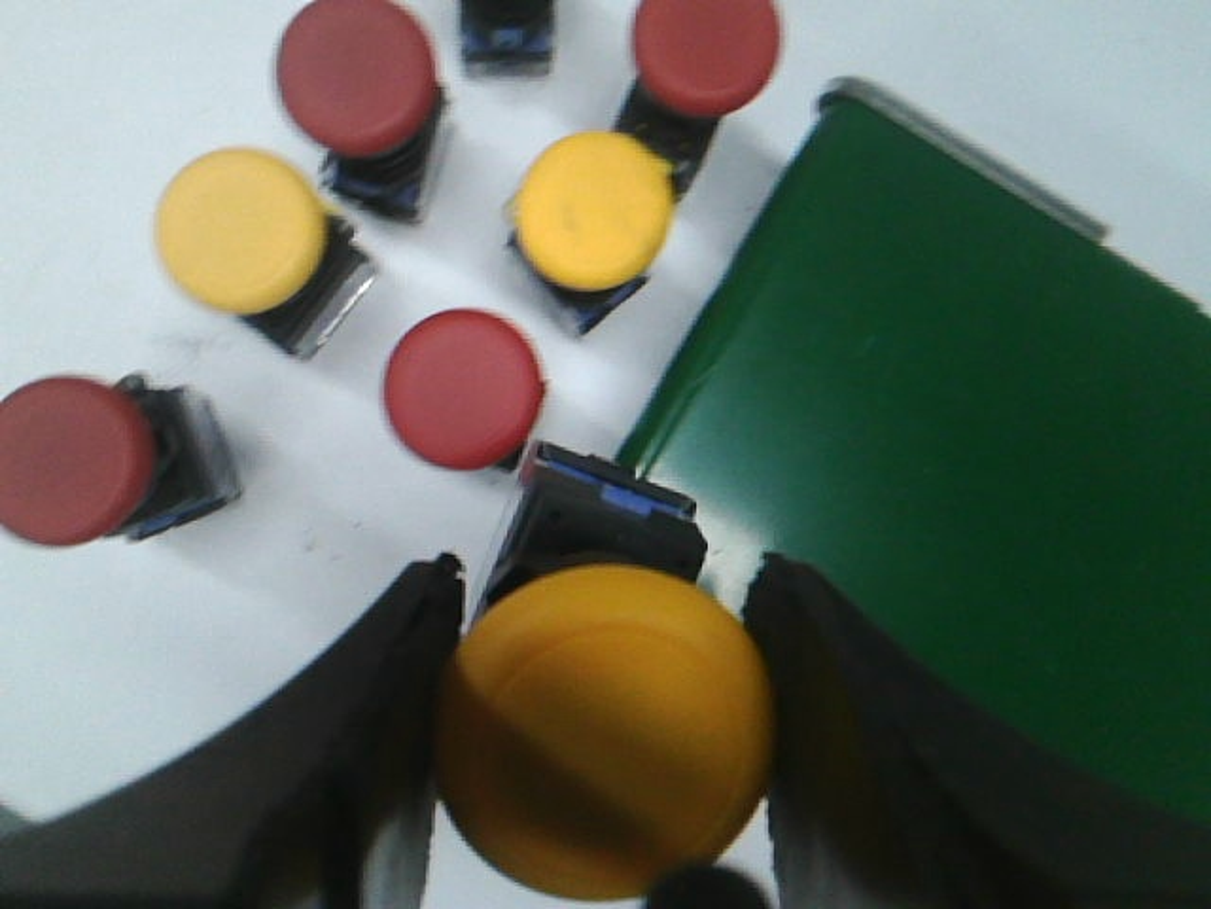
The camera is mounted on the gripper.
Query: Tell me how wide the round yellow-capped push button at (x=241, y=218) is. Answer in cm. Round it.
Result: 4 cm.
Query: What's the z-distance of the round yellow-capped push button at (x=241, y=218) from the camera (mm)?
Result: 217 mm.
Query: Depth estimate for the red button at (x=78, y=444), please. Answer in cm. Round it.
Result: 21 cm.
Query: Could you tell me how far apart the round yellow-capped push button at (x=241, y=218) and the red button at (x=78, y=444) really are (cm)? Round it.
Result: 6 cm.
